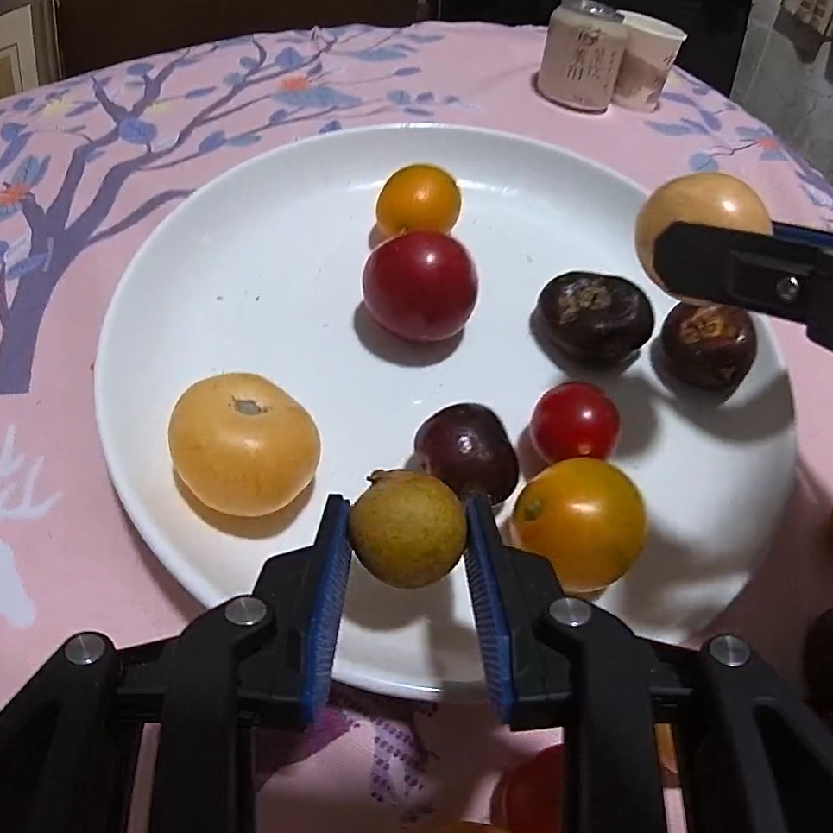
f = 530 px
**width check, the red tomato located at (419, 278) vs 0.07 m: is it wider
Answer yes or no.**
No.

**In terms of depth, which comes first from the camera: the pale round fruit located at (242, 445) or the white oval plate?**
The pale round fruit.

